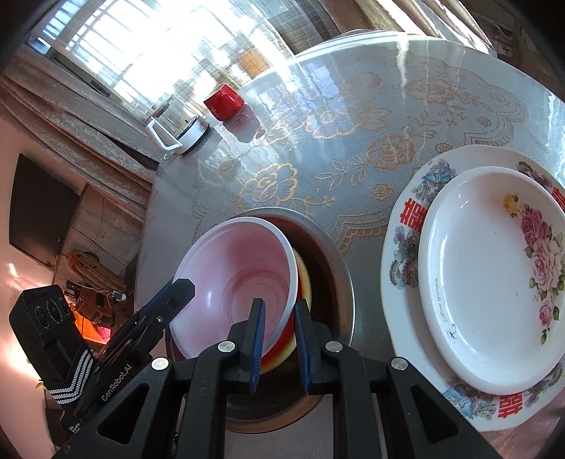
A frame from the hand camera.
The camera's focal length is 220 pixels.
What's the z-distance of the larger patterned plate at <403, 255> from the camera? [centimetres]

11.7 centimetres

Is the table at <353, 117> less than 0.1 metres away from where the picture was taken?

no

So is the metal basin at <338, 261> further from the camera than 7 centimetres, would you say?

yes

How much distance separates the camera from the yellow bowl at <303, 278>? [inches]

5.3 inches

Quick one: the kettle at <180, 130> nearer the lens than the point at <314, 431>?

no

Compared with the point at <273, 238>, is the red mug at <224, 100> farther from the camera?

yes

